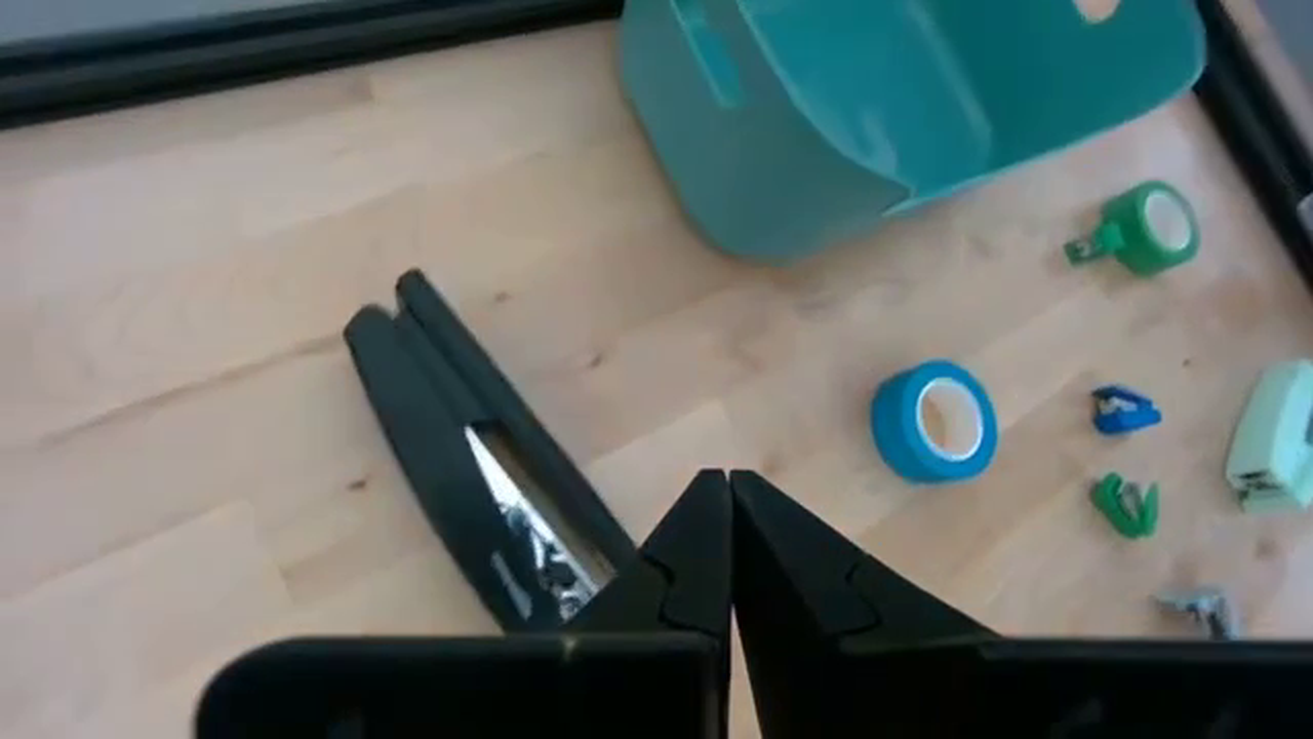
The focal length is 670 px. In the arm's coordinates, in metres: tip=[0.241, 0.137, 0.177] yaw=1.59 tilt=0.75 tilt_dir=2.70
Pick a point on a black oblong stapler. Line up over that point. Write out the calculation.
Black oblong stapler: at (540, 545)
Spot straight below the gripper: (531, 544)
Offset right in the picture ≈ 0.004 m
Offset up in the picture ≈ 0.000 m
Picture right, in the arm's axes = (cos(yaw), sin(yaw)) = (cos(1.59), sin(1.59)) = (-0.019, 1.000)
Picture up, in the arm's axes = (-sin(yaw), cos(yaw)) = (-1.000, -0.019)
Move = offset right × picture right + offset up × picture up = 0.004 × (-0.019, 1.000) + 0.000 × (-1.000, -0.019) = (0.000, 0.004) m
Goal = tip + move = (0.241, 0.137) + (0.000, 0.004) = (0.241, 0.141) m
Length of the move = √(0.000² + 0.004²) = 0.004 m
Lined up before the move (within 0.02 m)? 0.004 < 0.02, so yes
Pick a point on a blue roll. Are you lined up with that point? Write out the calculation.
Blue roll: at (932, 409)
Spot straight below the gripper: (531, 544)
Offset right in the picture ≈ 0.211 m
Offset up in the picture ≈ 0.075 m
Picture right, in the arm's axes = (cos(yaw), sin(yaw)) = (cos(1.59), sin(1.59)) = (-0.019, 1.000)
Picture up, in the arm's axes = (-sin(yaw), cos(yaw)) = (-1.000, -0.019)
Move = offset right × picture right + offset up × picture up = 0.211 × (-0.019, 1.000) + 0.075 × (-1.000, -0.019) = (-0.079, 0.210) m
Goal = tip + move = (0.241, 0.137) + (-0.079, 0.210) = (0.162, 0.347) m
Length of the move = √((-0.079)² + 0.210²) = 0.224 m
Lined up (within 0.02 m)? 0.224 ≥ 0.02, so no
